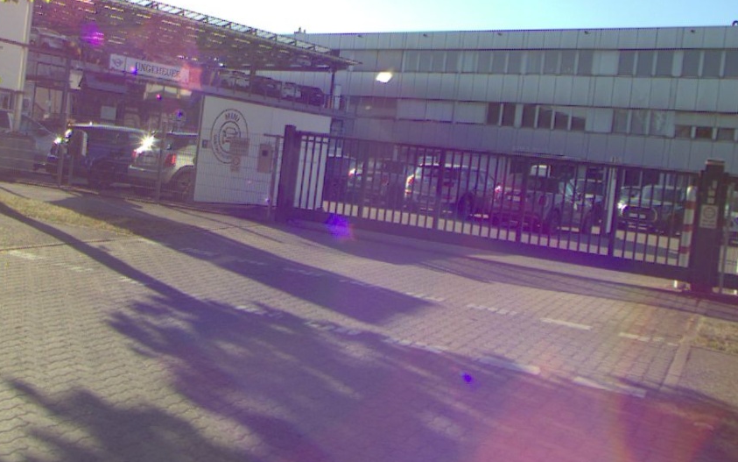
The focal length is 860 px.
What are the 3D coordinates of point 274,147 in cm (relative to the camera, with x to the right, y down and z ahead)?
(-169, -142, 1516)

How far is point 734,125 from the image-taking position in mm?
54741

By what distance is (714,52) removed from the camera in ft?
182

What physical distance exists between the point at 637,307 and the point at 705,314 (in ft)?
2.73

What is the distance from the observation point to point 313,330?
7.53m

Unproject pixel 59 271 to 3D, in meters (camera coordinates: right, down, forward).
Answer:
(-3.19, 0.42, 8.59)

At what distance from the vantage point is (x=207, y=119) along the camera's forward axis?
54.1 ft

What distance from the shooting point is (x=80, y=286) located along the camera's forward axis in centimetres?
800

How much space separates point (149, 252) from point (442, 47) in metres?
57.5

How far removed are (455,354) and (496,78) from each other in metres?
57.8

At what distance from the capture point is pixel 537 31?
61.5m

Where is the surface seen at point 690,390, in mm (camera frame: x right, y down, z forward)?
(2380, 1144, 7167)

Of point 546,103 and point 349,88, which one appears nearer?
point 546,103

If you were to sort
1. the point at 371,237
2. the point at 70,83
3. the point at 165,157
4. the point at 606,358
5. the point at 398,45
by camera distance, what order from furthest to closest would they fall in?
the point at 398,45, the point at 70,83, the point at 165,157, the point at 371,237, the point at 606,358

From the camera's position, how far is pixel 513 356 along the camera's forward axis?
7487 millimetres

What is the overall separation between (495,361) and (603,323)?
281cm

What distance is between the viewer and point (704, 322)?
34.6 ft

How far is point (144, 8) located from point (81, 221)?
3670cm

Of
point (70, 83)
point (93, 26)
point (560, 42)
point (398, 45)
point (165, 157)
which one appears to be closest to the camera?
point (165, 157)

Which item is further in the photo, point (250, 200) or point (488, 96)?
point (488, 96)

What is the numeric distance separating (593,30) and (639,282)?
48.8 m

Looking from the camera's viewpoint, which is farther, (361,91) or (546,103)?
(361,91)

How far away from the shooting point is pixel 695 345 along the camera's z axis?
29.8 feet
